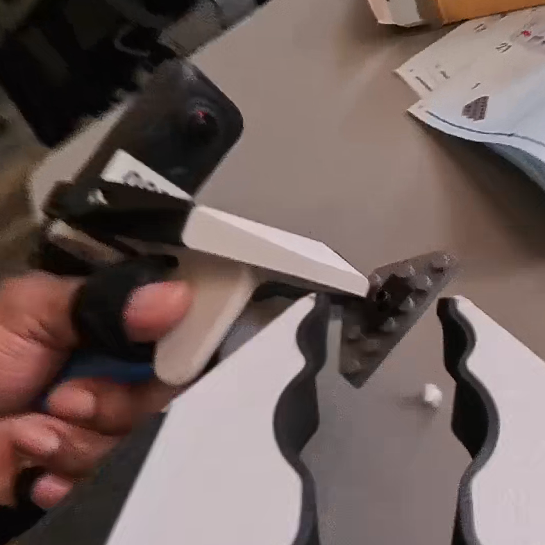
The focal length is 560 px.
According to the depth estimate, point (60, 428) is two hundred fifteen millimetres from the camera.
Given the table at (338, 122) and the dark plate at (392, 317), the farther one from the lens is the table.
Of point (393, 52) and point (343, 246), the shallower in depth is point (343, 246).
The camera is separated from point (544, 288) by two hundred thirty-eight millimetres.
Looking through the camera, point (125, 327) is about one hundred ninety-six millimetres away.
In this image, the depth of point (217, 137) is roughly three hundred millimetres.
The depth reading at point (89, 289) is two hundred two millimetres.
